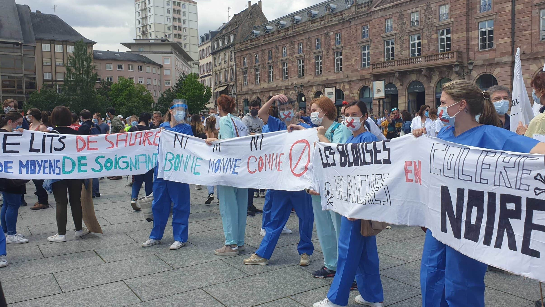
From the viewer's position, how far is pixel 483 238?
8.65 ft

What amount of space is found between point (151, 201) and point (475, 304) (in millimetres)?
5208

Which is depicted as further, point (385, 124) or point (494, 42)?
point (494, 42)

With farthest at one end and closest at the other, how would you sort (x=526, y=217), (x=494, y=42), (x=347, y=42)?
(x=347, y=42) → (x=494, y=42) → (x=526, y=217)

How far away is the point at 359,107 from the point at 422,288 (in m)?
1.66

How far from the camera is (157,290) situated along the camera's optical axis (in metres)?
4.28

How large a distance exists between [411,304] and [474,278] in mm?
1264

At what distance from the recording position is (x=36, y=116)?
752cm

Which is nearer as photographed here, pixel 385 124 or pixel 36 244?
pixel 36 244

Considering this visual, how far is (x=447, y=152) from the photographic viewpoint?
9.62 ft

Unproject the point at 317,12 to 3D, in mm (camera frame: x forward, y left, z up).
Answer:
(53731, -5551, 17268)

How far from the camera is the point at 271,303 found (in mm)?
3901

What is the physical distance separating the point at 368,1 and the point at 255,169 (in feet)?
140

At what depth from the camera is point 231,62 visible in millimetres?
76407

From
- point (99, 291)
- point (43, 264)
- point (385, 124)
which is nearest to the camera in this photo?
point (99, 291)

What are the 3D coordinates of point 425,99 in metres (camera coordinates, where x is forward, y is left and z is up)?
(38.41, -13.33, 4.70)

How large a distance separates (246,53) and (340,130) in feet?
201

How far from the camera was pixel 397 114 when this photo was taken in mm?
13320

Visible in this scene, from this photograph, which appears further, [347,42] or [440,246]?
[347,42]

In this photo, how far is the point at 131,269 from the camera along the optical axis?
496 cm

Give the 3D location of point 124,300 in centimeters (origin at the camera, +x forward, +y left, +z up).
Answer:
(406, 138, -136)

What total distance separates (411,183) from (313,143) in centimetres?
165

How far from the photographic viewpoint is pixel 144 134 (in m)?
6.56
